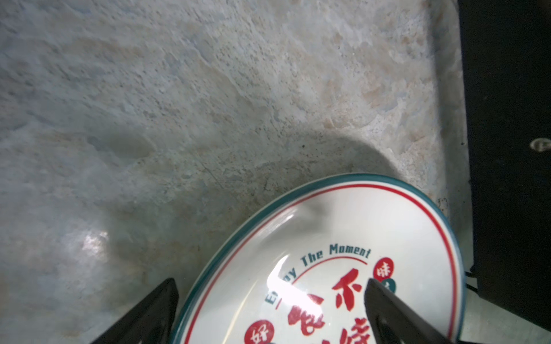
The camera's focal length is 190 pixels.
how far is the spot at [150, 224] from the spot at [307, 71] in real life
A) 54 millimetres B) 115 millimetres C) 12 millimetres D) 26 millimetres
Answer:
B
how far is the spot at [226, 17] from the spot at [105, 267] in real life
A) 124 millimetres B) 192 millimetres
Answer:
A
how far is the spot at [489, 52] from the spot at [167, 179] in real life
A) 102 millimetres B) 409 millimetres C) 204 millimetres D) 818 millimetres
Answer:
C
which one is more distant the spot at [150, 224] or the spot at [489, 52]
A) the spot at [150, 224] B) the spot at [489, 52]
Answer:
B
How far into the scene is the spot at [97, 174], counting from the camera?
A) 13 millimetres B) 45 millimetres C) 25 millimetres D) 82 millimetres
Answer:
D
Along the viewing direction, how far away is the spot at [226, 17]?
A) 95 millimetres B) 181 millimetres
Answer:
A
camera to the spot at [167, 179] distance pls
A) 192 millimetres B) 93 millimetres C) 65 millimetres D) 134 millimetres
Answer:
B
